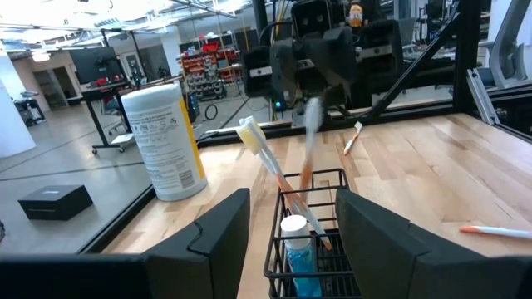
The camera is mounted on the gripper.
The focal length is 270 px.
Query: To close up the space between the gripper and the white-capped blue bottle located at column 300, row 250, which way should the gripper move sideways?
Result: Right.
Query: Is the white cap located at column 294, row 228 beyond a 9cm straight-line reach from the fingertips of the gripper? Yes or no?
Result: Yes.
